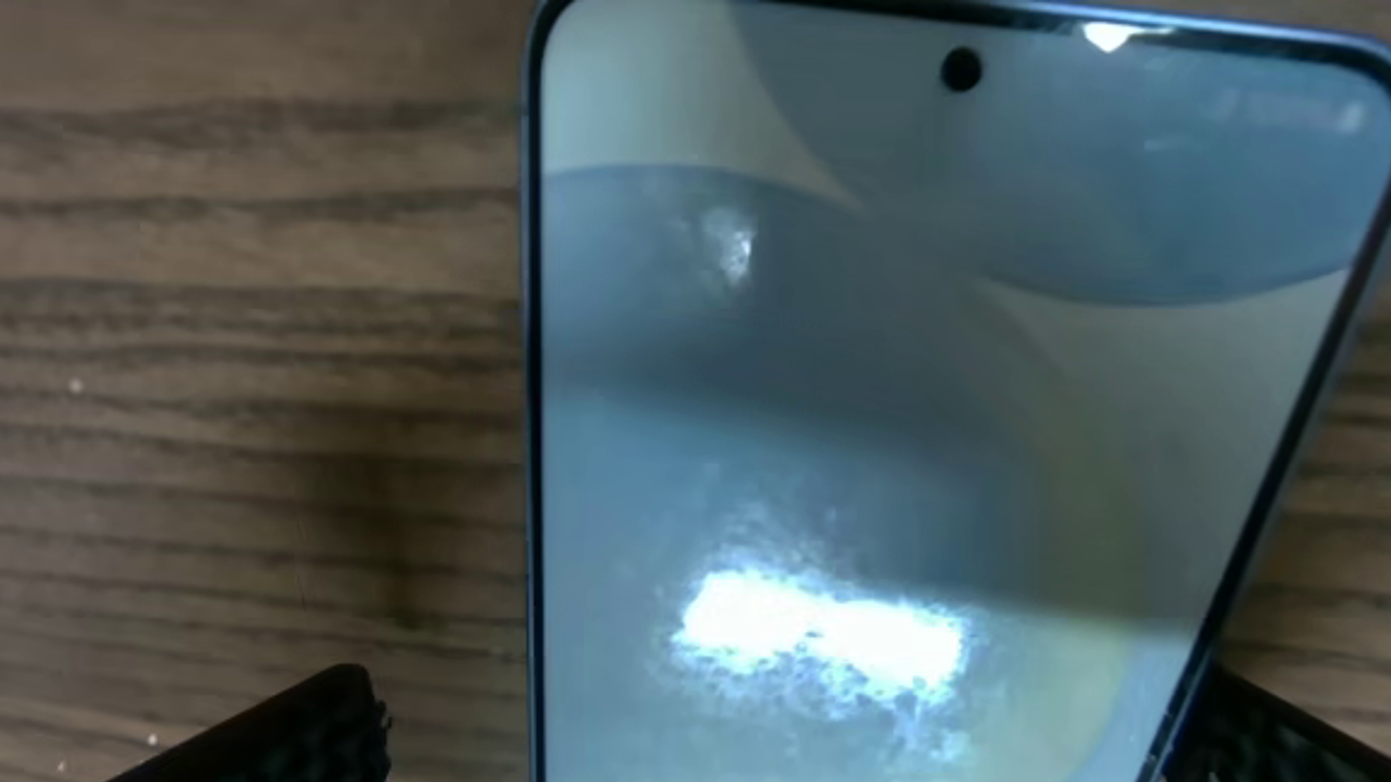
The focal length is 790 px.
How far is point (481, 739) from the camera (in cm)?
11.2
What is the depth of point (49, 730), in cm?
12.1
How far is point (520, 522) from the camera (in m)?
0.096
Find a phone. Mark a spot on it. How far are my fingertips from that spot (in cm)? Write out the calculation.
Where the fingertips would meet: at (752, 713), depth ≈ 9.5 cm
Phone: at (955, 244), depth ≈ 7.1 cm
Ahead = object depth - fingertip depth = 7.1 - 9.5 = -2.4 cm
Right of the fingertips ≈ 1.9 cm
Down from the fingertips ≈ -5.1 cm
Total distance = √(ahead² + right² + down²) = √((-2.4)² + 1.9² + (-5.1)²) = 5.9 cm
